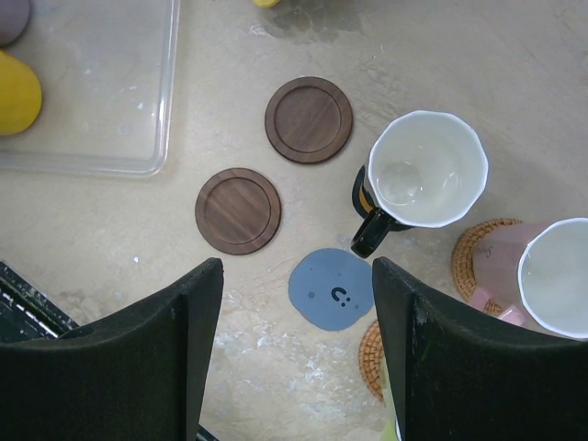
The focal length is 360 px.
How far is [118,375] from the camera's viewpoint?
0.065 m

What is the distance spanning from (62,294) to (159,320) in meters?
0.386

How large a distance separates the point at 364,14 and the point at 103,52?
28.3 cm

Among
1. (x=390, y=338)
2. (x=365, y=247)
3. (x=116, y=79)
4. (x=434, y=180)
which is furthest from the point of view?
(x=116, y=79)

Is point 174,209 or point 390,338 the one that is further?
point 174,209

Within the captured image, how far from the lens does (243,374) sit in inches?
14.90

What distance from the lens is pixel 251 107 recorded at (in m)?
0.378

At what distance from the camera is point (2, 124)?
0.359m

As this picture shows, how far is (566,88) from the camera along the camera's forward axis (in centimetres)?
35.9

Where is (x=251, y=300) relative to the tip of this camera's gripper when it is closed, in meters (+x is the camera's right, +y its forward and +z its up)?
(-0.050, 0.228, -0.063)

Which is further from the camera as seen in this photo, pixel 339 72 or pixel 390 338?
pixel 339 72

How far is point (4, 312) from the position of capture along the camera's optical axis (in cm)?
39.1

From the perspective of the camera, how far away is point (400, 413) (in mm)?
111

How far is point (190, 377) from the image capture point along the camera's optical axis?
10.5cm

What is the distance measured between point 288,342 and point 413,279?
284mm

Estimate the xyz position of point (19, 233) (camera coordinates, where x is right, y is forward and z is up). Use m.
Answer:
(-0.310, 0.394, -0.009)

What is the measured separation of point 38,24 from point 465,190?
1.551ft

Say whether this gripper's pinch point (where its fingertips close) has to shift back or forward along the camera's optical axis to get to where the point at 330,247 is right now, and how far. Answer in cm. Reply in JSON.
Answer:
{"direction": "forward", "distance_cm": 22.3}

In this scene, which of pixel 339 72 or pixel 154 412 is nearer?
pixel 154 412

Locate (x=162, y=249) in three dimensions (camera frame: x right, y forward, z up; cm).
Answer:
(-14.7, 38.4, -2.6)

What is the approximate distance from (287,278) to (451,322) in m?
0.301

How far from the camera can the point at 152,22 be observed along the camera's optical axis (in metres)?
0.385

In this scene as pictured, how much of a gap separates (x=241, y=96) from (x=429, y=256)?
0.257 m

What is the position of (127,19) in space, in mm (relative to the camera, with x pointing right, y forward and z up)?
(-188, 387, 223)

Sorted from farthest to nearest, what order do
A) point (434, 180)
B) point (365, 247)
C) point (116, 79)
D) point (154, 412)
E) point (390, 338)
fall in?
1. point (116, 79)
2. point (434, 180)
3. point (365, 247)
4. point (390, 338)
5. point (154, 412)

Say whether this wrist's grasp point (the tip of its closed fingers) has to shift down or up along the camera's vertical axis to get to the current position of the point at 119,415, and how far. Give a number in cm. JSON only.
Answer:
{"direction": "down", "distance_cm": 2.0}

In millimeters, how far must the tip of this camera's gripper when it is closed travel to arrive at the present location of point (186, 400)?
67
